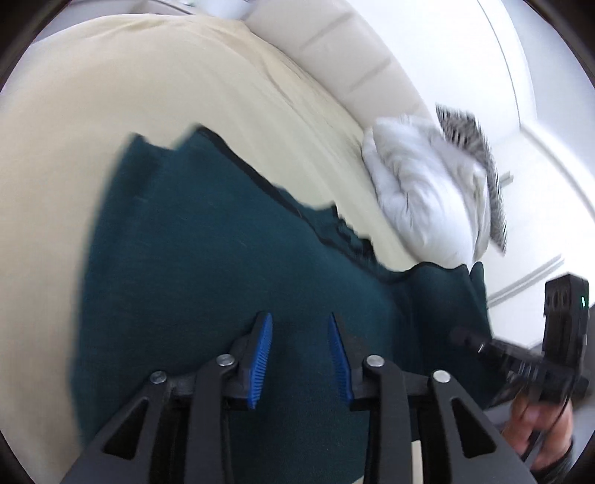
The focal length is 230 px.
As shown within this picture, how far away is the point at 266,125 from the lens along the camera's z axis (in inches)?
10.77

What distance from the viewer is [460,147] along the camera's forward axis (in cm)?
52.6

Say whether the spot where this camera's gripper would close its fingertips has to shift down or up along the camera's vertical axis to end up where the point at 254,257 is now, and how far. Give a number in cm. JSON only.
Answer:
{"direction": "up", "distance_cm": 3.5}

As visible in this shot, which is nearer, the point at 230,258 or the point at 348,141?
the point at 230,258

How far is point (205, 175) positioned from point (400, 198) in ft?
1.939

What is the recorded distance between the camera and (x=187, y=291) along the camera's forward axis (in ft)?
0.322

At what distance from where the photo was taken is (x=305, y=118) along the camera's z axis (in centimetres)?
45.2

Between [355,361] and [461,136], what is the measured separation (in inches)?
29.56

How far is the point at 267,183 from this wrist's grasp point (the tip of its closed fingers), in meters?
0.115

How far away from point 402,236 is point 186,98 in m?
0.585

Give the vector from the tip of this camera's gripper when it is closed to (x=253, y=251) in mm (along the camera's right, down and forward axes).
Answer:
(-28, -38, 9)

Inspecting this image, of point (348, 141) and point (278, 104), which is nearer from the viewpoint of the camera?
point (278, 104)

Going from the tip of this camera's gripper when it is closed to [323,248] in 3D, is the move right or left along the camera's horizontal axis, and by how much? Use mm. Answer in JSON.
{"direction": "right", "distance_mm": 25}

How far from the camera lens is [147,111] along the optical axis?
126 millimetres

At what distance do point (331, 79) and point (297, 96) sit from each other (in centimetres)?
91.7

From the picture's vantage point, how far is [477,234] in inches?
24.97

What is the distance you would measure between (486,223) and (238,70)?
33.74 inches

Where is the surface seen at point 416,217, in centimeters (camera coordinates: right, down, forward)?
(31.3, -10.4, 53.8)

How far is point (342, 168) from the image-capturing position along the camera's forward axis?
460 millimetres

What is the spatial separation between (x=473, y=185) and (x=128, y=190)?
767 millimetres

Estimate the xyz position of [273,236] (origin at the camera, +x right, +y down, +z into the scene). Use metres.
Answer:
(-0.017, -0.014, 0.160)

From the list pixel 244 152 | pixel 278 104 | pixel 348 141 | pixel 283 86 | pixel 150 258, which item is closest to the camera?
pixel 150 258

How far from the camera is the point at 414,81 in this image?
1172 mm

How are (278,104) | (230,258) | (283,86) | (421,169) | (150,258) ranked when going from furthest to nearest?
(421,169) → (283,86) → (278,104) → (230,258) → (150,258)

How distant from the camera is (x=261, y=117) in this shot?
274 millimetres

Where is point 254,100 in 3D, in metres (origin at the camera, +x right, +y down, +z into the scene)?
(-0.066, -0.240, 0.286)

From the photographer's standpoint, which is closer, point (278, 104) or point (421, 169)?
point (278, 104)
